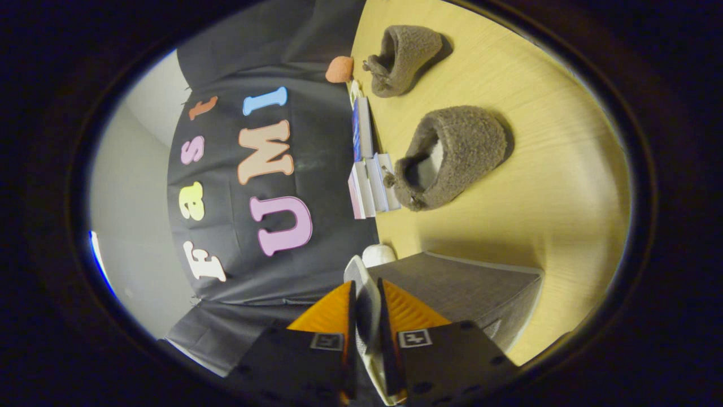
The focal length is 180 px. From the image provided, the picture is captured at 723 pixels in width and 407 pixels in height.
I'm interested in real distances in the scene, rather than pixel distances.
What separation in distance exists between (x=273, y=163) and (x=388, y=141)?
2.130ft

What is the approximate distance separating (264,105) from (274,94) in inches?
4.33

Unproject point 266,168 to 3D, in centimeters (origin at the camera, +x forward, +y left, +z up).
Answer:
(82.0, 50.0, 24.4)

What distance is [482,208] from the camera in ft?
0.615

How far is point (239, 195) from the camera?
796mm

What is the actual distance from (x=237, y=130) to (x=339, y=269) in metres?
1.068

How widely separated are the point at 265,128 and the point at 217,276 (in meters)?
1.020

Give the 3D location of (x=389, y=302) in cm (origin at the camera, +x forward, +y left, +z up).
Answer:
(10.3, -1.5, -6.7)

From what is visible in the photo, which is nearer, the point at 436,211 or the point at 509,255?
the point at 509,255

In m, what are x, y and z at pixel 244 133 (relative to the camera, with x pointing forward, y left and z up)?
(0.787, 0.678, 0.495)

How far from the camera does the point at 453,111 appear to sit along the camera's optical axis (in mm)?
116

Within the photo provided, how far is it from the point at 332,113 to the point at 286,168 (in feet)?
1.381

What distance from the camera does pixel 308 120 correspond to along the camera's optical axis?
0.849 m

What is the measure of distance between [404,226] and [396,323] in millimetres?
415

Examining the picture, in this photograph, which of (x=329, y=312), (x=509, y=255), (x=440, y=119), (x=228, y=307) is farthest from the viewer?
(x=228, y=307)

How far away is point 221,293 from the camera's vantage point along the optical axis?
0.756m

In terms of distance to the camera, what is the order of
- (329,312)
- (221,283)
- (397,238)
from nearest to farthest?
(329,312) < (397,238) < (221,283)

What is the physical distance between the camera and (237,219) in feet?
2.611

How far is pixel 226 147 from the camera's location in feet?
2.523

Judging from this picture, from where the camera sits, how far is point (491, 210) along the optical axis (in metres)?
0.174

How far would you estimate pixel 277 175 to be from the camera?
831mm

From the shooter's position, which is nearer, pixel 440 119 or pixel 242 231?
pixel 440 119

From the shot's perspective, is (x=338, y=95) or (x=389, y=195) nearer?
(x=389, y=195)
